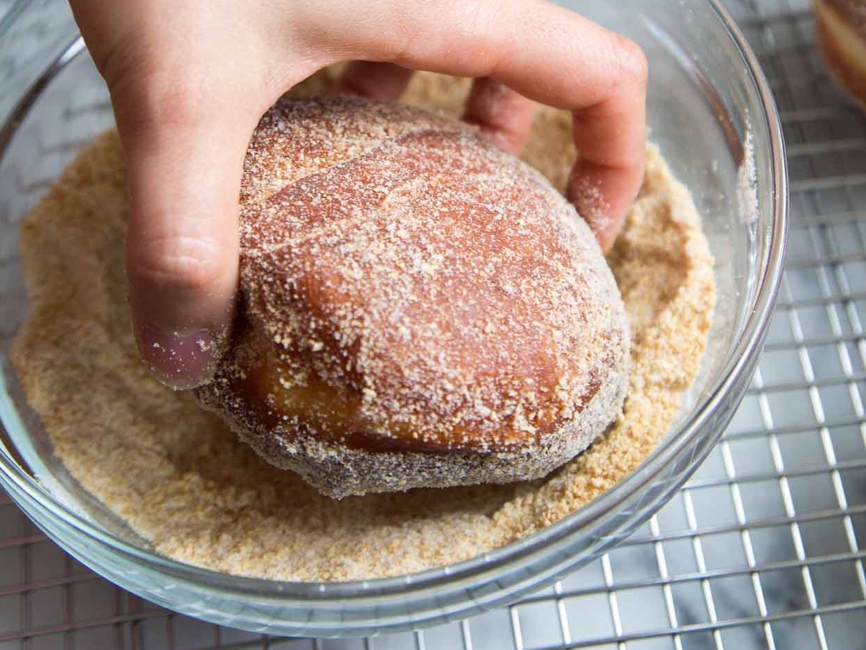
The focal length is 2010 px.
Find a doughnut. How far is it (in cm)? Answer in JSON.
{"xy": [411, 307], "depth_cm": 35.9}
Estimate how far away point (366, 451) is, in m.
0.361
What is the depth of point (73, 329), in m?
0.418
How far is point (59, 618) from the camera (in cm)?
42.0
